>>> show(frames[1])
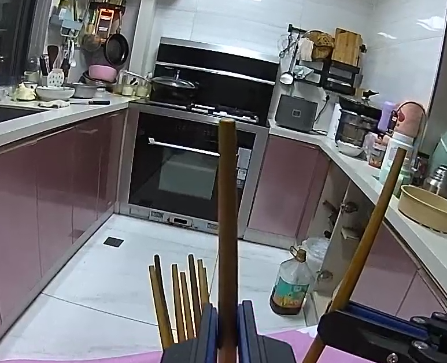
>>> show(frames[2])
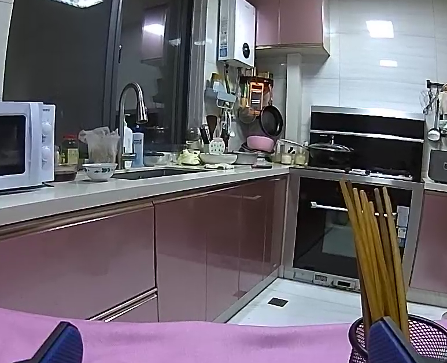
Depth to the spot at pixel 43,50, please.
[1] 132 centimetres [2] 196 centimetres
1

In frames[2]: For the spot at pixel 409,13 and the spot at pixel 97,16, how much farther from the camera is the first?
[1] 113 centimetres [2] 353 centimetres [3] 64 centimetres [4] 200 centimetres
3

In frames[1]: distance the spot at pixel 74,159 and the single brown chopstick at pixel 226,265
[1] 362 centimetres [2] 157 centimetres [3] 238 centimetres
2

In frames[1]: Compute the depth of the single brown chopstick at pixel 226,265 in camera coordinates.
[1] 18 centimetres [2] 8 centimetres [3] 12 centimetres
3

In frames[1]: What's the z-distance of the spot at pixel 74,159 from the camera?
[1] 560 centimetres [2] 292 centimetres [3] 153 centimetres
3

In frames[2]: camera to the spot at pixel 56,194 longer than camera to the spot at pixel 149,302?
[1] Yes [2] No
2

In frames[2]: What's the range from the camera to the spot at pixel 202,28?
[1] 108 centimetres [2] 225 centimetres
2

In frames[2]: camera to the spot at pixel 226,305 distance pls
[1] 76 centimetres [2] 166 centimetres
2

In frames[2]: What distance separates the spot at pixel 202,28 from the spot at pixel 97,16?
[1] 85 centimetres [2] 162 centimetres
1

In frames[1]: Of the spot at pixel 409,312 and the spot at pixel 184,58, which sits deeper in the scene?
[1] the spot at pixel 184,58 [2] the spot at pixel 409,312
1

